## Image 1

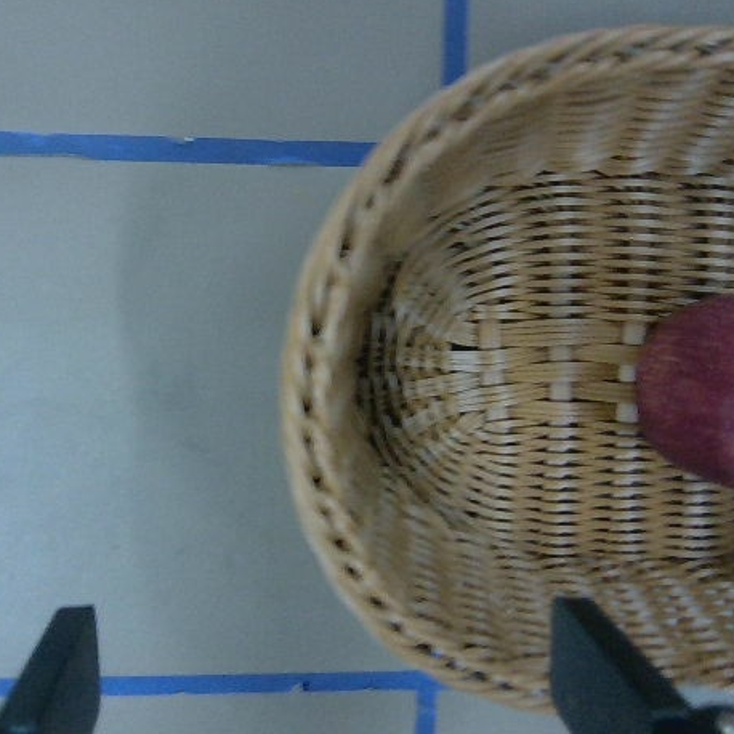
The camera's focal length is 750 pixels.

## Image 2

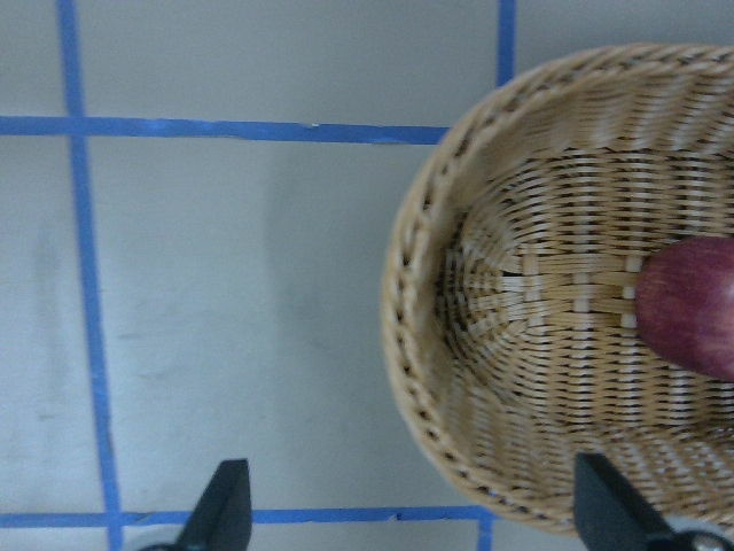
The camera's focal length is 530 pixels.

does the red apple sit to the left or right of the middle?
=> Right
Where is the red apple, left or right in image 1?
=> Right
